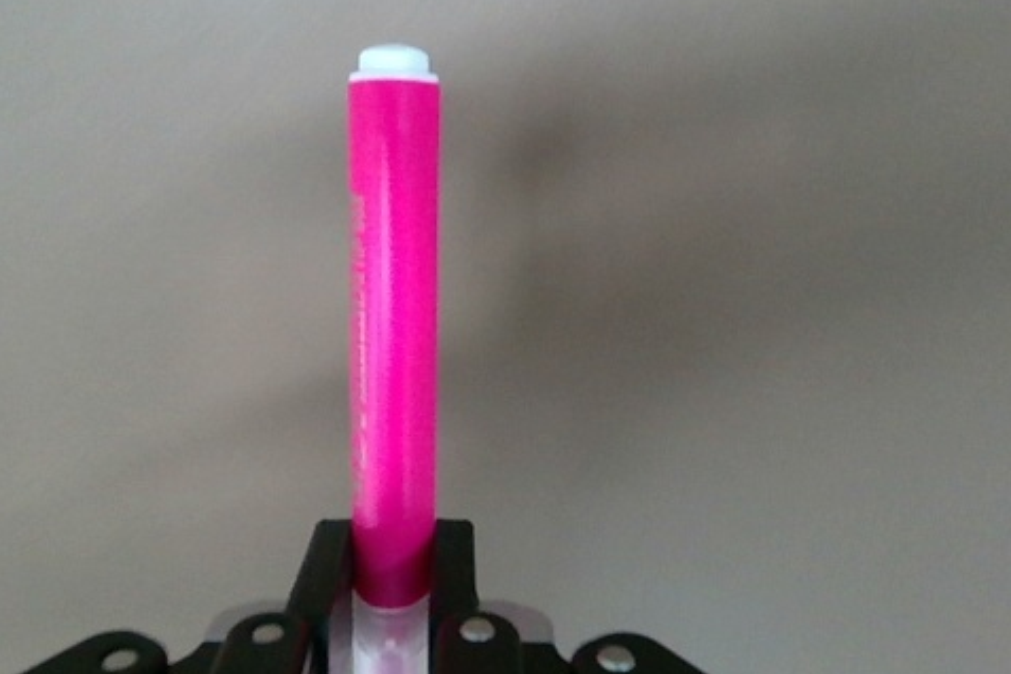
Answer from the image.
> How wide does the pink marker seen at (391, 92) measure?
approx. 0.5 in
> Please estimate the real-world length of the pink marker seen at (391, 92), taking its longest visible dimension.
approx. 3.7 in
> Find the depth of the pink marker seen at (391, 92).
approx. 4.8 in
